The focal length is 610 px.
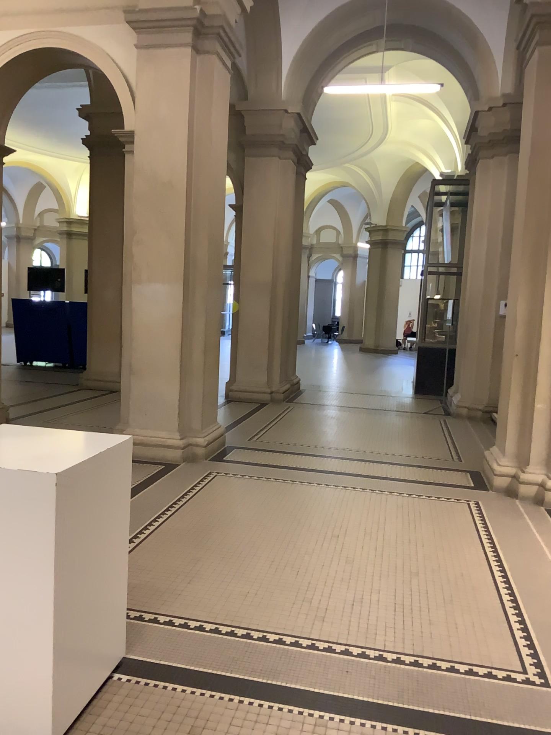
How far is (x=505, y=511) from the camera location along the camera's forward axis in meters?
4.83

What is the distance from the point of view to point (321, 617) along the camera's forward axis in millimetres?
3094

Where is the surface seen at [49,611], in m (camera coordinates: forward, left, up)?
(2.03, 0.75, -0.84)

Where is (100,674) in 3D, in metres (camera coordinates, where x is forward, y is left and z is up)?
(2.46, 0.70, -1.27)

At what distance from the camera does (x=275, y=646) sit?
2.82m

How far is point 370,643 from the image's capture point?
2.88 meters

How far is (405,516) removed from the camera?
4625 millimetres

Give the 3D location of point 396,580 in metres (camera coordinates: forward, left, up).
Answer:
(3.56, -0.71, -1.28)

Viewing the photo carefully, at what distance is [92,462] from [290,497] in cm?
291

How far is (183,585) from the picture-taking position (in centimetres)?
335

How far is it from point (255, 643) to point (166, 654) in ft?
1.34

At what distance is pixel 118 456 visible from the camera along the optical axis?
2.49 m

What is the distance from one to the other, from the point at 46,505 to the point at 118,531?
547 millimetres

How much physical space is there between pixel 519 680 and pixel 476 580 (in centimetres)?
98

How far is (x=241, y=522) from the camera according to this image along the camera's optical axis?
171 inches

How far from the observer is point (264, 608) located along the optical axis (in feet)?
10.3
